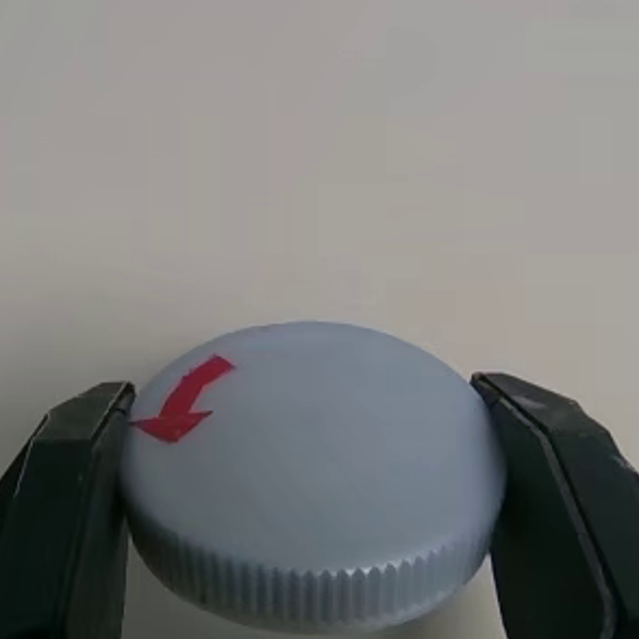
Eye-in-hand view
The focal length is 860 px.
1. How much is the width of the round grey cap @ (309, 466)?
4.7 cm
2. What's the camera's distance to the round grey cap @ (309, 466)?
10.3 cm
